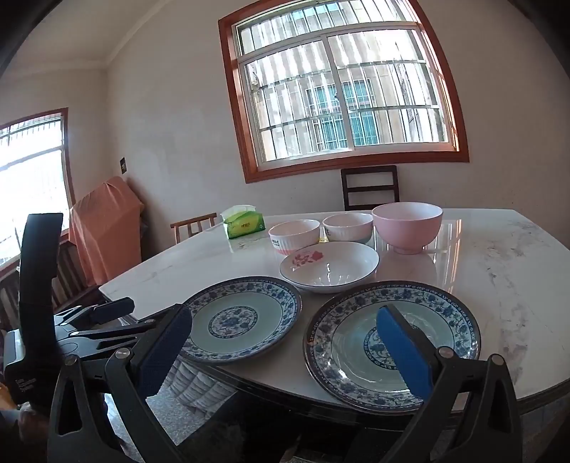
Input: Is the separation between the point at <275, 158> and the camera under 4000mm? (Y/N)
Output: Y
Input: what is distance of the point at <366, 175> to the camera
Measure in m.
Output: 1.189m
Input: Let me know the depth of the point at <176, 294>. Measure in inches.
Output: 13.4in
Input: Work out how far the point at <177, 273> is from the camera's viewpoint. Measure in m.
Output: 0.415m
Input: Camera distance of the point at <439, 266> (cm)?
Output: 35.0cm
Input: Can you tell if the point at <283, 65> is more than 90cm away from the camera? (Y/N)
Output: Y
